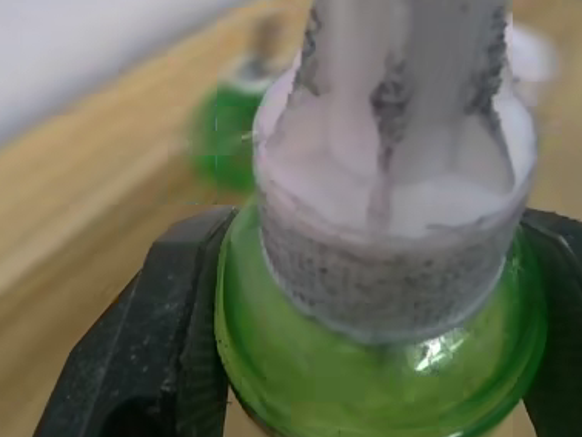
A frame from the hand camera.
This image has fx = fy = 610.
What's the camera's distance to the spot at pixel <474, 273>, in m? No need to be exact. Answer in a sentence.
=> I'd say 0.06 m.
What's the camera's distance to the spot at pixel <96, 366>, in m? No need to be exact. Answer in a sentence.
=> I'd say 0.06 m.
What's the camera's distance to the spot at pixel <499, 316>, in m? No need to be exact. Answer in a sentence.
=> I'd say 0.07 m.
